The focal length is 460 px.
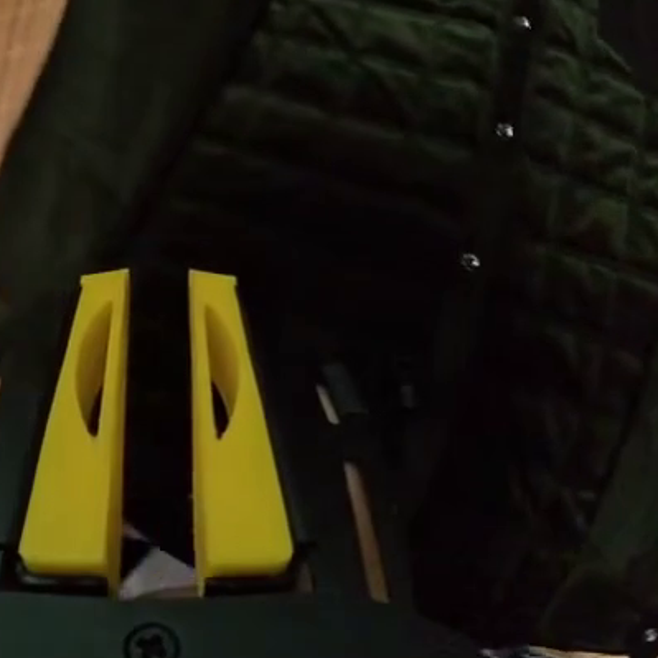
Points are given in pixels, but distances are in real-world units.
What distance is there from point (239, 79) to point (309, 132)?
64 millimetres

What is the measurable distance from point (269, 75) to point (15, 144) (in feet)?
0.723

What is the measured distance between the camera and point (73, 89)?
0.283 metres

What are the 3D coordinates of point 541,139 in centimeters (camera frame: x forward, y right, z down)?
(28.1, 14.6, -11.6)

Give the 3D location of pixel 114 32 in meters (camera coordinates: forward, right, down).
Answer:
(0.273, -0.145, -0.225)

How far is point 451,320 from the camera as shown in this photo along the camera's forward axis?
292 millimetres

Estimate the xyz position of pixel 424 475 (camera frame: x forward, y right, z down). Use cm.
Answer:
(29.9, 6.6, 9.4)

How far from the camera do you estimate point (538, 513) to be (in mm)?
296

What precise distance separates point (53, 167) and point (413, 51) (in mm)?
278

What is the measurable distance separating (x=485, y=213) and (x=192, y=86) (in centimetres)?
21.5

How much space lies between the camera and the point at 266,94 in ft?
0.946

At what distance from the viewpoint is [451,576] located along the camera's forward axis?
11.96 inches

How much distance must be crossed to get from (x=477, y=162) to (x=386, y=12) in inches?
4.69

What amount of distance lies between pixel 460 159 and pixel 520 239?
0.062 meters

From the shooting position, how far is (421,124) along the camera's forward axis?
0.933 feet

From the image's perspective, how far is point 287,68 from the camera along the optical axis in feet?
0.936

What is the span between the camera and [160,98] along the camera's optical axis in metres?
0.287

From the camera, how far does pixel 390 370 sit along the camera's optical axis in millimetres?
297
